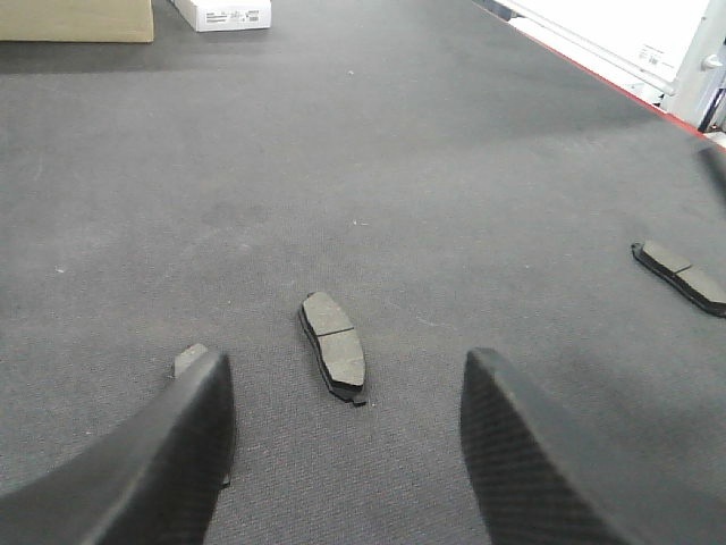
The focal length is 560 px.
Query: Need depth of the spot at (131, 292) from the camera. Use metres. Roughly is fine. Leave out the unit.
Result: 0.48
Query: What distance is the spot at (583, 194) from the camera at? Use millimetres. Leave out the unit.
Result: 692
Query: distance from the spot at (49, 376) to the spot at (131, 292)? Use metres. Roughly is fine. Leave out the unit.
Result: 0.10
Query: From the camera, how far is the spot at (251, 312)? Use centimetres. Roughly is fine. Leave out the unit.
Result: 47
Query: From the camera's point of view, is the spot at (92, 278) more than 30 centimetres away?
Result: yes
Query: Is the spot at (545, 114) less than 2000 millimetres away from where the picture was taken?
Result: yes
